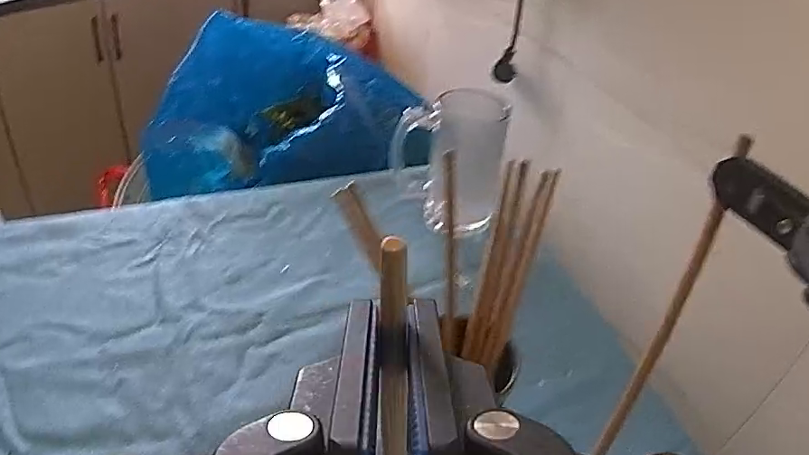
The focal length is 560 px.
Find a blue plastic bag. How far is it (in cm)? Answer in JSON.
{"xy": [280, 67], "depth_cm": 89.8}
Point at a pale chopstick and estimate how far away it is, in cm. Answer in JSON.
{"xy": [451, 157], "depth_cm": 38.9}
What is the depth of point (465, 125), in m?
0.558
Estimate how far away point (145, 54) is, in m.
1.405
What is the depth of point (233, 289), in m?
0.535
